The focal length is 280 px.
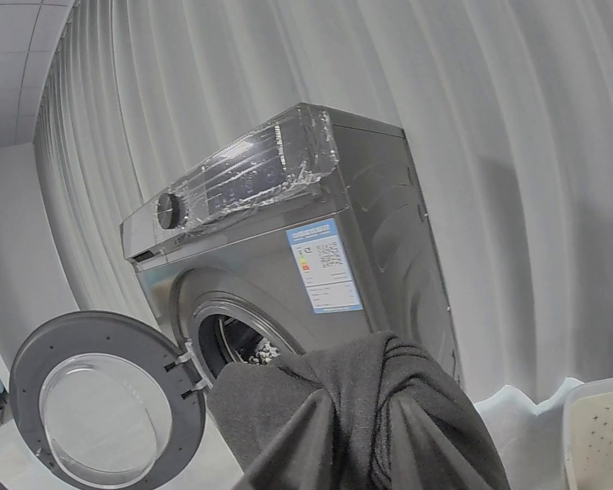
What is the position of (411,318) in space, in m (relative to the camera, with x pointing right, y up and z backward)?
(0.158, -0.113, -0.405)

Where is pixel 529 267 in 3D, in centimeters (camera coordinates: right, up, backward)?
(50.3, -5.2, -52.0)

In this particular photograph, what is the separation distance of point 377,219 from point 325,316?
0.146 metres

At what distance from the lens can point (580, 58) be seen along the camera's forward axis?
1.101 feet

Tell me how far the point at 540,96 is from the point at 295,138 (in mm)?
589

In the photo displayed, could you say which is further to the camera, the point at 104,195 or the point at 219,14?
the point at 104,195

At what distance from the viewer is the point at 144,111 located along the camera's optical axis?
1.123m

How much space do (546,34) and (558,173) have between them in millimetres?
319

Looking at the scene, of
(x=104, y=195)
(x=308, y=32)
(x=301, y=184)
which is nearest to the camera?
(x=301, y=184)

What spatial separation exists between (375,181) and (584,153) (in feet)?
1.633

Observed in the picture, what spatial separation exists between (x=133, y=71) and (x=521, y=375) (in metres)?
1.954

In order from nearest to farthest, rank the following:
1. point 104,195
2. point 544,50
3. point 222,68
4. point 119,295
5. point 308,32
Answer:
point 544,50 → point 308,32 → point 222,68 → point 104,195 → point 119,295

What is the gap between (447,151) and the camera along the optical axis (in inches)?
23.25

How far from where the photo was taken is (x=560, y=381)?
0.566 metres

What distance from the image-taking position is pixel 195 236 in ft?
1.454

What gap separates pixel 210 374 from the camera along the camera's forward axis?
60.9 cm

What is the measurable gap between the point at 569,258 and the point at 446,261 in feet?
1.042

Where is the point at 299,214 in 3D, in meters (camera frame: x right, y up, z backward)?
(-0.008, 0.035, -0.324)

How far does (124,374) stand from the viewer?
20.53 inches

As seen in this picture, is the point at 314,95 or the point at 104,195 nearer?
the point at 314,95

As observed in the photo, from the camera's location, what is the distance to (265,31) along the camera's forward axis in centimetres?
80.0

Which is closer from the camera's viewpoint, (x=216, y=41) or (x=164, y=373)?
(x=164, y=373)

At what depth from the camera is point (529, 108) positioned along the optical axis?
454 millimetres
